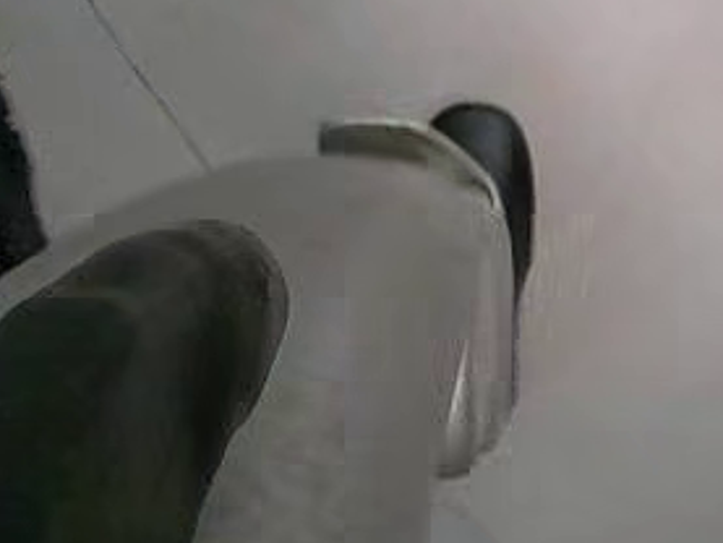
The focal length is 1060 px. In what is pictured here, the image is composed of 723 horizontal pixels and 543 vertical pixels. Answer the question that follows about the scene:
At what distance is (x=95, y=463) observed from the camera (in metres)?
0.072

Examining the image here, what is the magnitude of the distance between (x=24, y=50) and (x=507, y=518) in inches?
15.94

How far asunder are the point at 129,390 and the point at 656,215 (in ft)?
1.831

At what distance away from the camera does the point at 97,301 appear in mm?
83

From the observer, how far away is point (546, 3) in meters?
0.579

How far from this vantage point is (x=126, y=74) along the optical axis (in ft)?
2.072

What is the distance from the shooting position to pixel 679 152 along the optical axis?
58.9 cm

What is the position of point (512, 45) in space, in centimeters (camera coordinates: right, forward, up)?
(8.6, 58.8, 12.8)

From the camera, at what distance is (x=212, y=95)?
0.625m

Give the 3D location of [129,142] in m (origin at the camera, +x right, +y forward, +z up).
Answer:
(-0.135, 0.643, 0.077)

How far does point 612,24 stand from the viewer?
1.889 feet

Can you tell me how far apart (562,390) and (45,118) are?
34.6 cm

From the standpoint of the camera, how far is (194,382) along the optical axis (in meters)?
0.088

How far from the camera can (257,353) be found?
10.7 cm

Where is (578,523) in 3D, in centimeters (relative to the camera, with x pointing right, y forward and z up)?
(13.6, 66.6, -15.6)
